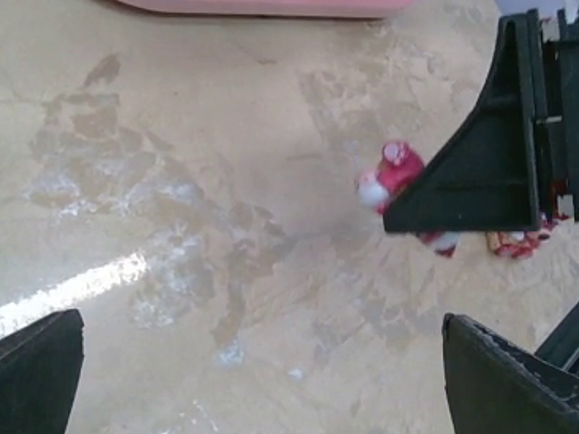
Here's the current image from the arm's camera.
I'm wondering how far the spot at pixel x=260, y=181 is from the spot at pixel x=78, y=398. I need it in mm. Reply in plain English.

Straight-line distance, the spot at pixel x=78, y=398 to the spot at pixel x=260, y=181: 185 mm.

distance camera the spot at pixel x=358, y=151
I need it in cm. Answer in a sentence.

Measured from the camera, the spot at pixel x=358, y=151 is 49.1 cm away.

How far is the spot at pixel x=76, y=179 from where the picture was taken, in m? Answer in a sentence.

The estimated depth of the spot at pixel x=76, y=179 from the camera is 0.343 m.

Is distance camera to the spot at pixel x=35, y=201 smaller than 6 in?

No.

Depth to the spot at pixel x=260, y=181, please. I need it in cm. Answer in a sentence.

Measured from the camera, the spot at pixel x=260, y=181 is 42.1 cm away.

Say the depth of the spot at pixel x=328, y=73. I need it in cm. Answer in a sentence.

In this image, the depth of the spot at pixel x=328, y=73 is roughly 50.5 cm.

